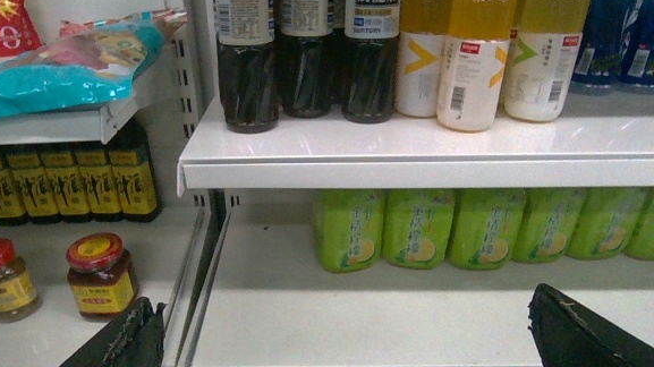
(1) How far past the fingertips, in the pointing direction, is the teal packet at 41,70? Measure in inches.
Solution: Around 14.4 in forward.
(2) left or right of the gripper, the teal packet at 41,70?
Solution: Going by the photo, left.
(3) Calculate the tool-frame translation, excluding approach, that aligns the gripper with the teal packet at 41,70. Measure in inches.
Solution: It's 9.9 in left and 1.7 in down.
